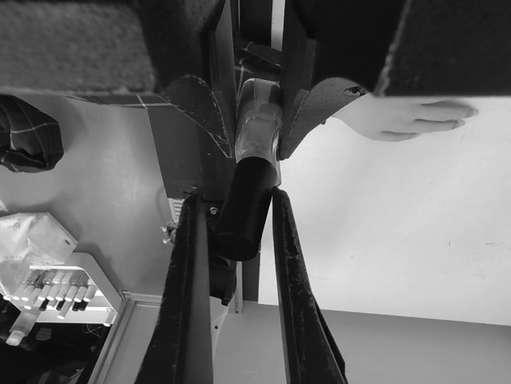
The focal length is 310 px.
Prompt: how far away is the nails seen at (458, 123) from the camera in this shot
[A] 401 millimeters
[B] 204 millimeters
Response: A

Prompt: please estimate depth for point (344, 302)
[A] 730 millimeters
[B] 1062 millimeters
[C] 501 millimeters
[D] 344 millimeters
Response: A

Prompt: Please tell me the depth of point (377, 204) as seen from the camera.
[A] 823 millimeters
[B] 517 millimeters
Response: B

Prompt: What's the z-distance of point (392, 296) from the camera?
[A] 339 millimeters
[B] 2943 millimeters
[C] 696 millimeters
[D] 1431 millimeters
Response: C

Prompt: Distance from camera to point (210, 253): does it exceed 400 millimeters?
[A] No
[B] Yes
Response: B

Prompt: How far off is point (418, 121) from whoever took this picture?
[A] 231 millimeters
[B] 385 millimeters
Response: B

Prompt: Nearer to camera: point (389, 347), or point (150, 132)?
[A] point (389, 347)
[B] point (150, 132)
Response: B

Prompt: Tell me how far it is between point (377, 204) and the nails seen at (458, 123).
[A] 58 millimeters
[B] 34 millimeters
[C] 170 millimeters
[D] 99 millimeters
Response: C

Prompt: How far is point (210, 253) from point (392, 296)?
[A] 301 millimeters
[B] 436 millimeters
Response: B

